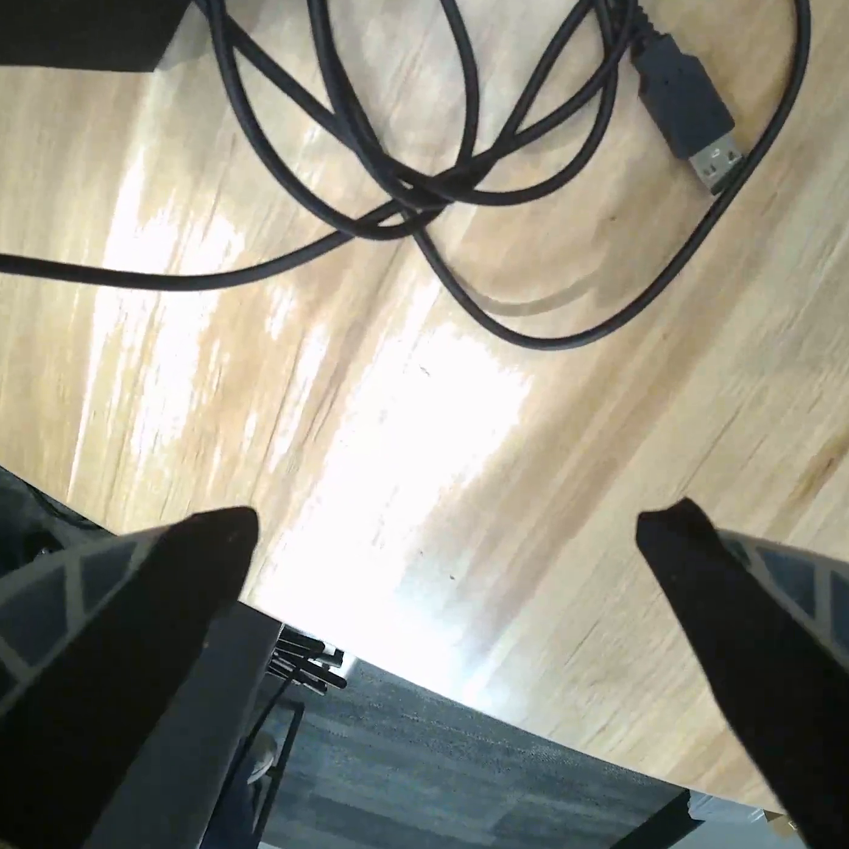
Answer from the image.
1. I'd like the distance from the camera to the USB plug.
5.3 in.
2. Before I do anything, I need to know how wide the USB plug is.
0.6 in.
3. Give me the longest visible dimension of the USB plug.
1.6 in.
